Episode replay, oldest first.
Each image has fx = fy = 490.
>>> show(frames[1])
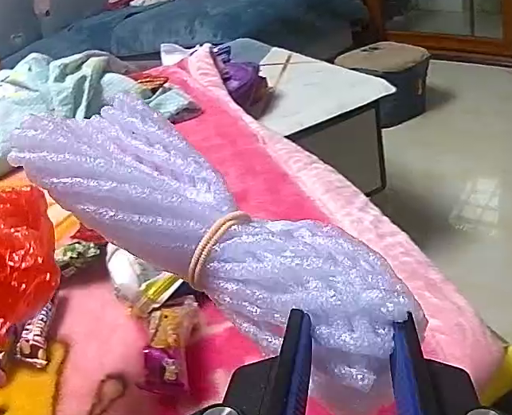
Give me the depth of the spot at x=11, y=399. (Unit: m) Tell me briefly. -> 0.29 m from the camera.
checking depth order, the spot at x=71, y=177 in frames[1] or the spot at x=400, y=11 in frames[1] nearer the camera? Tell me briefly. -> The spot at x=71, y=177 in frames[1].
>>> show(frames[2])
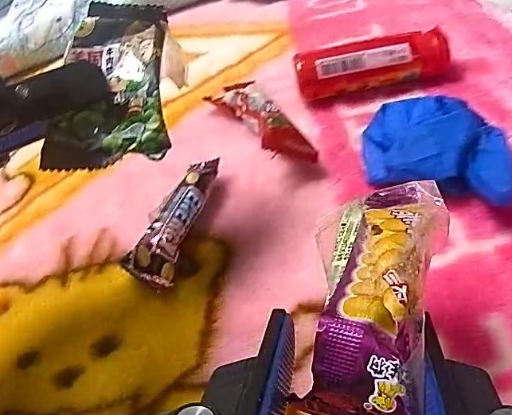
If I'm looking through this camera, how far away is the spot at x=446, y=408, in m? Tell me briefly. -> 0.08 m.
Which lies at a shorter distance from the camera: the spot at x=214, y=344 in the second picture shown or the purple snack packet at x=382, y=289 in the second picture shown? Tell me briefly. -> The purple snack packet at x=382, y=289 in the second picture shown.
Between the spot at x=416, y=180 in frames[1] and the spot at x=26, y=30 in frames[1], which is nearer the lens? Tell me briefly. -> The nearer one is the spot at x=416, y=180 in frames[1].
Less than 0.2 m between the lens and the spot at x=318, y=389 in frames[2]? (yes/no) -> yes
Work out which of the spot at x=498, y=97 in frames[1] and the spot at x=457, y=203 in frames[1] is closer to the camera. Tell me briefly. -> The nearer one is the spot at x=457, y=203 in frames[1].
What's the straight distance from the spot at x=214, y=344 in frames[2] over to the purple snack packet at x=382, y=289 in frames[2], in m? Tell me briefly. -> They're about 0.10 m apart.
